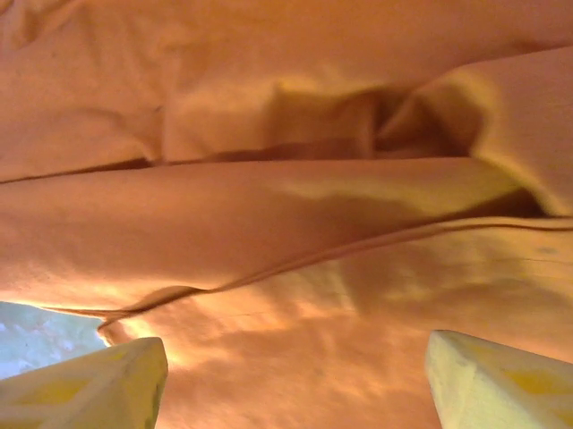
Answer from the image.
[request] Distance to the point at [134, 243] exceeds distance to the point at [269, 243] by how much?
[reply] 2.3 centimeters
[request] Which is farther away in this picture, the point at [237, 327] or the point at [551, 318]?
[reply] the point at [237, 327]
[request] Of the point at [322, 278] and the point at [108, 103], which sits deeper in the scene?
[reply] the point at [108, 103]
